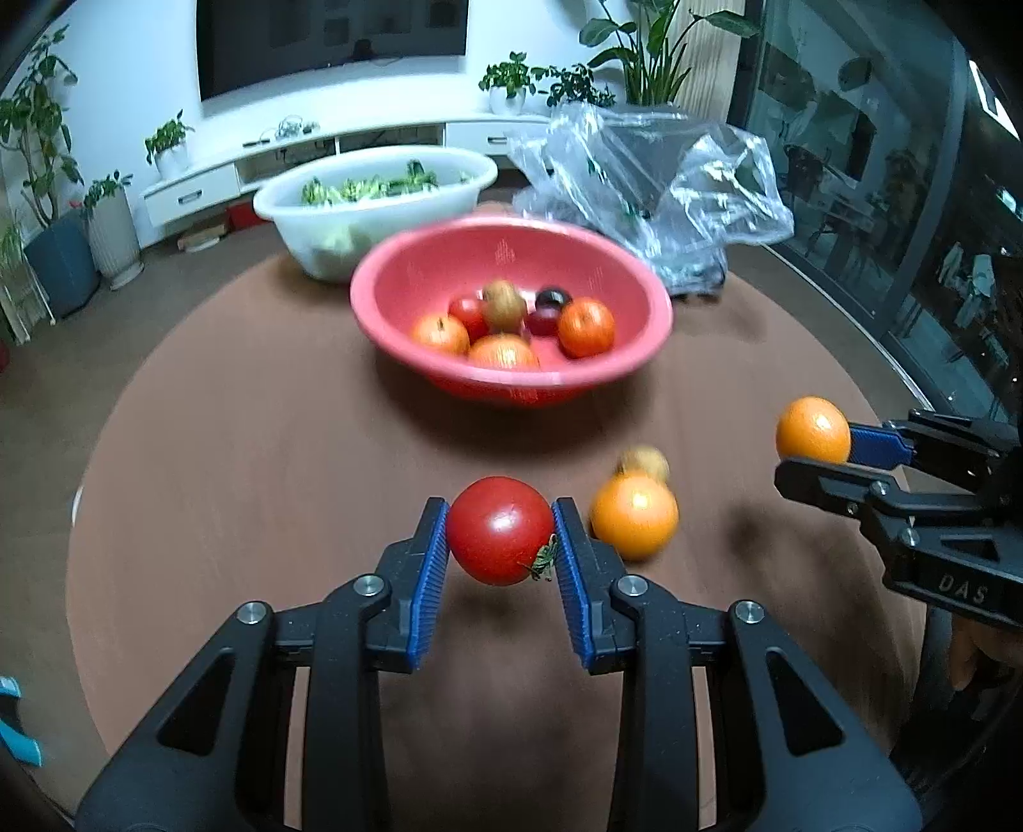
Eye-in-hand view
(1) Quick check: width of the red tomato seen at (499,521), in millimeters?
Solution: 30
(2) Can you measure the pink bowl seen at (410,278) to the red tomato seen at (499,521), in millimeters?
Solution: 213
